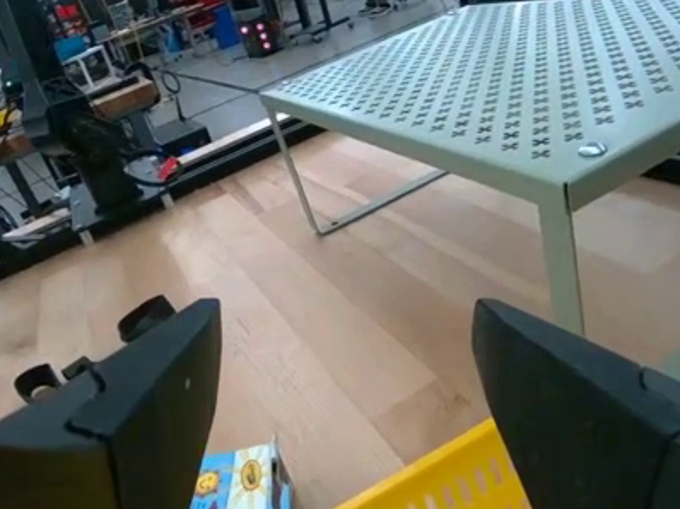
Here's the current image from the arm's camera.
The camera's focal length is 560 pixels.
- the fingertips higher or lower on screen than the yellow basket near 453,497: higher
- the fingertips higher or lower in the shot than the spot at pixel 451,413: higher
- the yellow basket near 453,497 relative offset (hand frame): right 45 mm, down 107 mm and forward 58 mm
